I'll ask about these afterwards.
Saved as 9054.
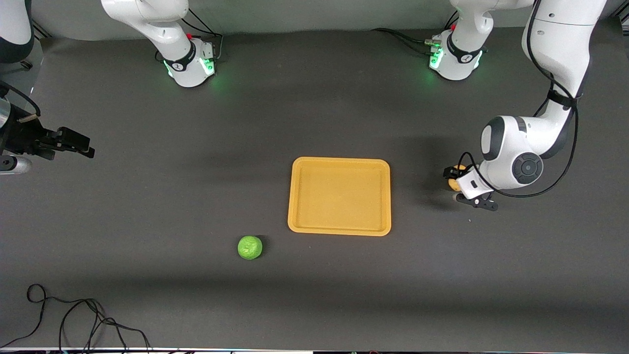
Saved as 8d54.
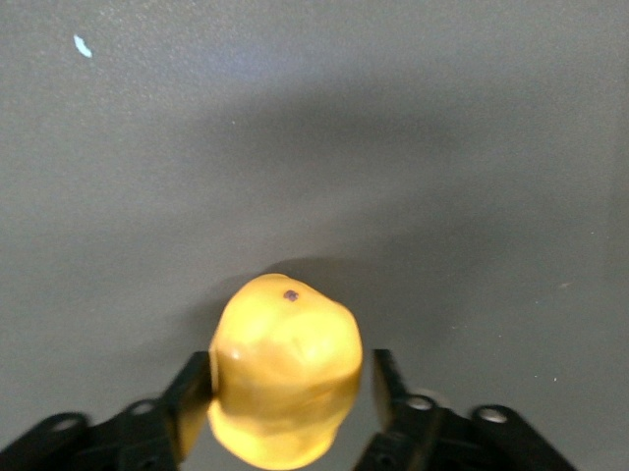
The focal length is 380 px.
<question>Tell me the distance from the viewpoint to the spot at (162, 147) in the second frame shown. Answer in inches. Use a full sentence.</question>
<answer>The spot at (162, 147) in the second frame shown lies at roughly 5.6 inches from the camera.</answer>
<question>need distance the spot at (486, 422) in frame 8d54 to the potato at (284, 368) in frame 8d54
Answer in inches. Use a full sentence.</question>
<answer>The distance of the spot at (486, 422) in frame 8d54 from the potato at (284, 368) in frame 8d54 is about 2.4 inches.</answer>
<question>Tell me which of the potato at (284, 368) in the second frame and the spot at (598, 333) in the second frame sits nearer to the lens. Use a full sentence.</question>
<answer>Comparing the potato at (284, 368) in the second frame with the spot at (598, 333) in the second frame, the nearer to the camera is the potato at (284, 368) in the second frame.</answer>
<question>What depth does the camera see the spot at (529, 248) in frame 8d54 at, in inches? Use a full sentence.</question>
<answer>In camera coordinates, the spot at (529, 248) in frame 8d54 has a depth of 7.0 inches.</answer>
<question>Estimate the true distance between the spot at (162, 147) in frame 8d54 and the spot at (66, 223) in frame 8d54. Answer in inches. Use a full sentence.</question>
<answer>From the spot at (162, 147) in frame 8d54 to the spot at (66, 223) in frame 8d54 it is 2.0 inches.</answer>
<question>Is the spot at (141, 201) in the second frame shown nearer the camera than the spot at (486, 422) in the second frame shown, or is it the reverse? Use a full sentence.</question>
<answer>Comparing the spot at (141, 201) in the second frame shown and the spot at (486, 422) in the second frame shown, the smaller distance from the camera belongs to the spot at (486, 422) in the second frame shown.</answer>
